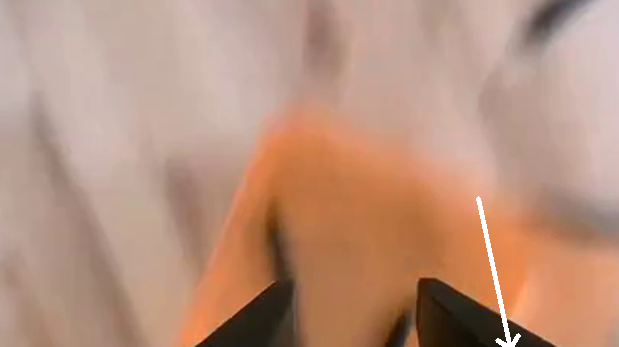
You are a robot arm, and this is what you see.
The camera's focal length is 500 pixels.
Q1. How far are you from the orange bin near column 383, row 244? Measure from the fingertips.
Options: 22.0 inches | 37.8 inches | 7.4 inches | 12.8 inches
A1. 7.4 inches

